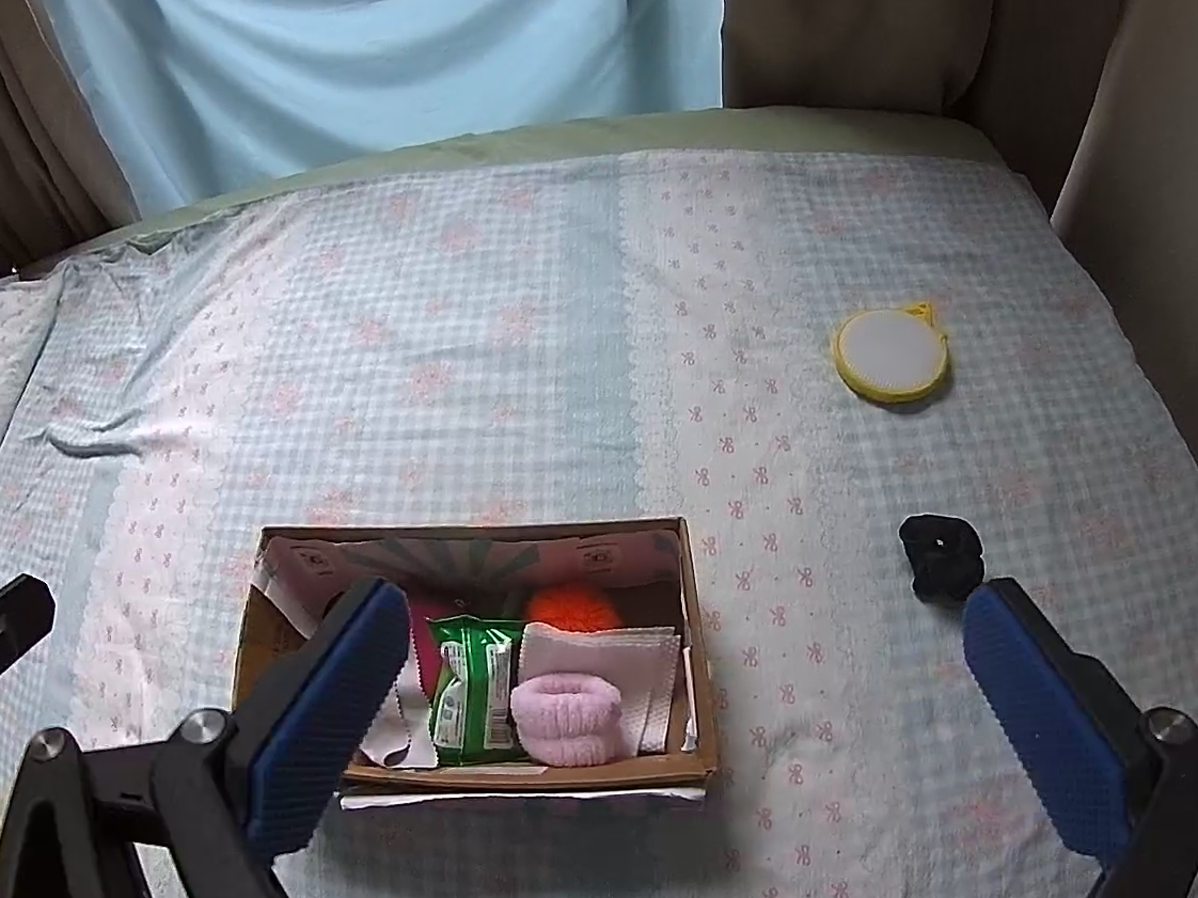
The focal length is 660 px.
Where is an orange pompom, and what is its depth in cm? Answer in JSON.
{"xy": [572, 609], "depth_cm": 42.2}
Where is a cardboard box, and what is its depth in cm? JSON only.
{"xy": [698, 673], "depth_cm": 36.3}
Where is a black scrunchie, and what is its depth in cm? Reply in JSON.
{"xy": [941, 555], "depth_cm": 45.4}
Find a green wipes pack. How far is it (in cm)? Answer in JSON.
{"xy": [469, 683], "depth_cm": 38.2}
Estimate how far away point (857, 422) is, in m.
0.567
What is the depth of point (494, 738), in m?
0.388
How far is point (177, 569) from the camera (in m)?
0.486
